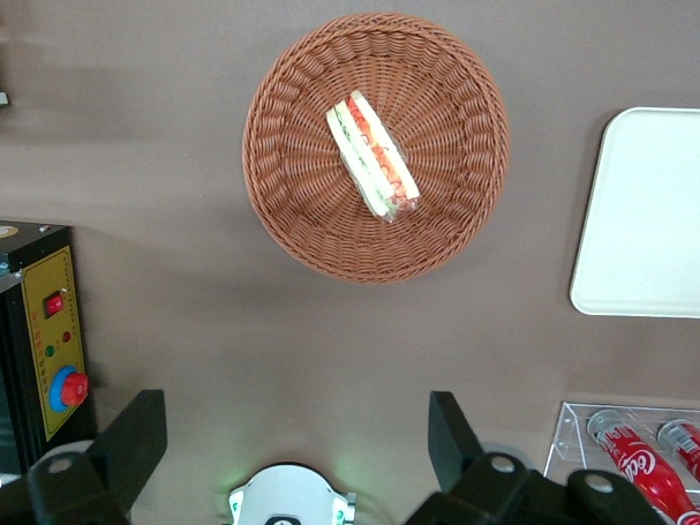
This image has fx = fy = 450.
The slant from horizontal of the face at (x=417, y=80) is 7 degrees.
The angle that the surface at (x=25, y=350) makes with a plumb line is 16 degrees.
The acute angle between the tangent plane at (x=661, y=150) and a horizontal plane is 0 degrees.
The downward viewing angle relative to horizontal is 70 degrees.
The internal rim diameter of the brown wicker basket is 273 millimeters.
